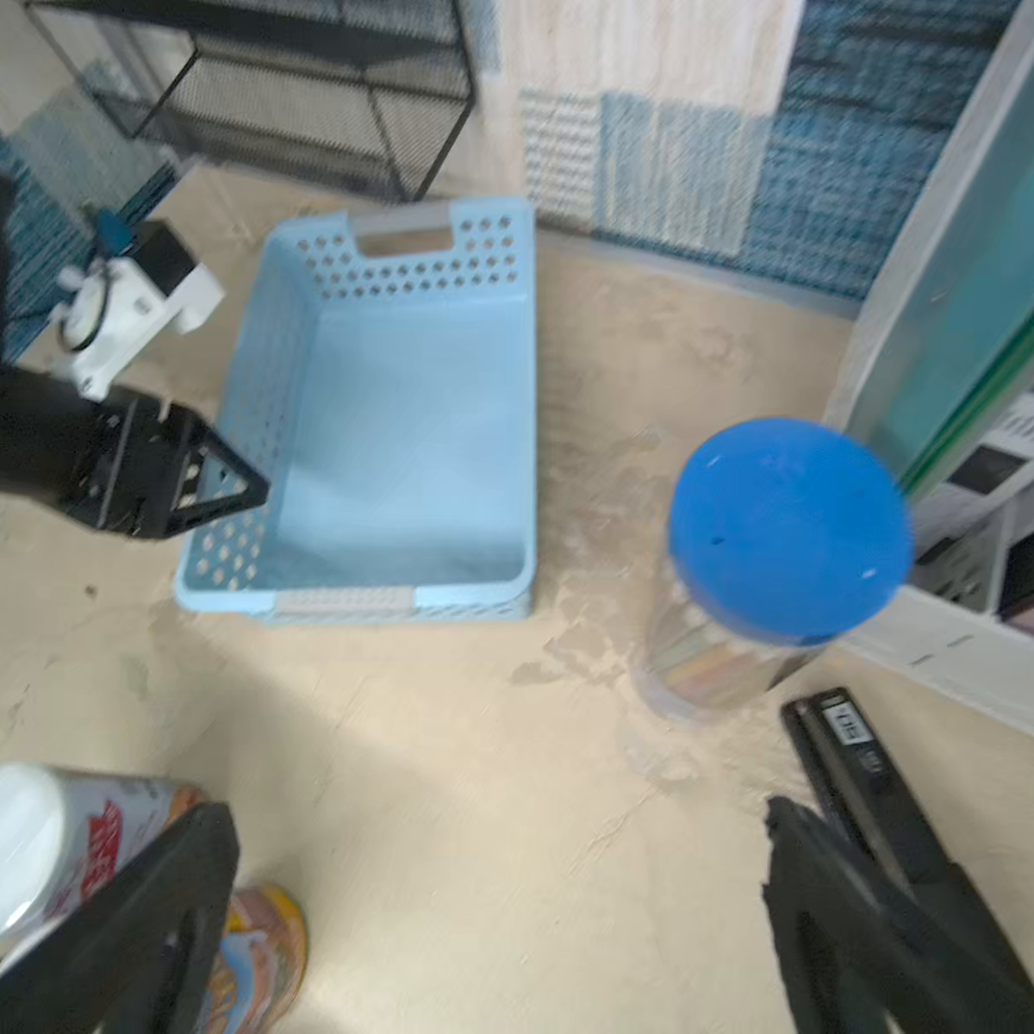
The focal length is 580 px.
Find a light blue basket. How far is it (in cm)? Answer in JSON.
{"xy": [376, 407], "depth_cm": 47.9}
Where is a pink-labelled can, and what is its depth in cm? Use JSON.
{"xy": [37, 831], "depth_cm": 25.3}
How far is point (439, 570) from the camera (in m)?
0.410
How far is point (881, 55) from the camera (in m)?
0.360
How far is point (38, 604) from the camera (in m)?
0.448
